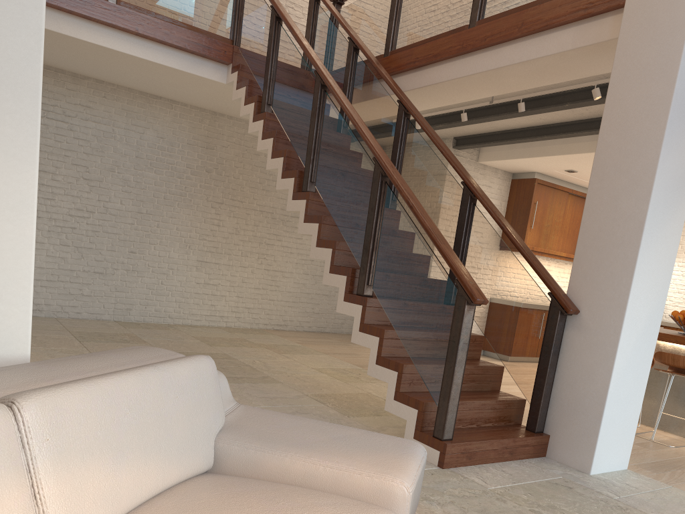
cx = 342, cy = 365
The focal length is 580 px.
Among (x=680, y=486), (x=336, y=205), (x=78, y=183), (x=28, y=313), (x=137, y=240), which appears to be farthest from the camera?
(x=137, y=240)

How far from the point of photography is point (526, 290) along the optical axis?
419 cm

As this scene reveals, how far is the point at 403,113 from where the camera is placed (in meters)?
5.28

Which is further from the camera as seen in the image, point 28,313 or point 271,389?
point 271,389

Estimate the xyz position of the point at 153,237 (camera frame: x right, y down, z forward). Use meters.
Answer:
(-2.47, -1.67, 7.63)

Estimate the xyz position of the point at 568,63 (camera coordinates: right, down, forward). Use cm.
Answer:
(174, -231, 447)

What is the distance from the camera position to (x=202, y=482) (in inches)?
72.2

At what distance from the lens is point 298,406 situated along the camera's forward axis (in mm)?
4538

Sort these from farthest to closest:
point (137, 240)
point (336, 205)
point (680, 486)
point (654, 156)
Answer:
point (137, 240), point (336, 205), point (680, 486), point (654, 156)

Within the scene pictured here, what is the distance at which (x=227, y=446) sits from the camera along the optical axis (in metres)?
2.02

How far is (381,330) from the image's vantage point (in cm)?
404

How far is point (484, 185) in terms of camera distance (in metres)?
8.56

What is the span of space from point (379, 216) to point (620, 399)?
2.04 meters

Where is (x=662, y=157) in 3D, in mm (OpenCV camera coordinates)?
(1916, -1245, 3491)

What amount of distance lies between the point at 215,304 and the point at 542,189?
5.10 metres

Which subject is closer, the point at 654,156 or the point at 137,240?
the point at 654,156

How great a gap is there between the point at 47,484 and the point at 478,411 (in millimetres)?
3112

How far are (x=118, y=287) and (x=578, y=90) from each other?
5.73 metres

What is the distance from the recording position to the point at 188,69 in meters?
6.09

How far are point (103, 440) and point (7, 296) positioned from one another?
63 centimetres

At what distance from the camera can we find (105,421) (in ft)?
4.94

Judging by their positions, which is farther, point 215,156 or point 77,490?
point 215,156

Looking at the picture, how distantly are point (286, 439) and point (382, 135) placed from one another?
432cm
